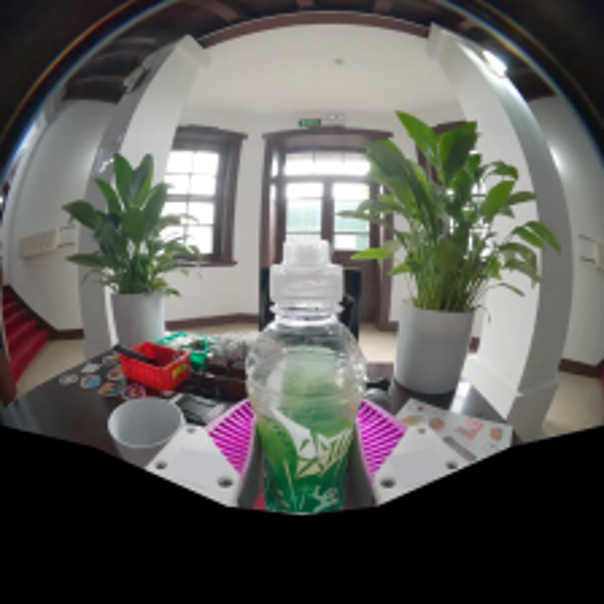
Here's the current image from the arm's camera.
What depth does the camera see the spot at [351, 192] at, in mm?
The depth is 3211 mm.
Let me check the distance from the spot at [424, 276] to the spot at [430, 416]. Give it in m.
Best guess: 0.247 m.
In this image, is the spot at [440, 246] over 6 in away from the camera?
yes
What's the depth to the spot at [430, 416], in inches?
It's 11.7 in away.
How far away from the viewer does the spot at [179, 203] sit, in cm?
The camera is 275.2 cm from the spot at [179, 203].
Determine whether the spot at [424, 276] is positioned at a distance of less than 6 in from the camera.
no
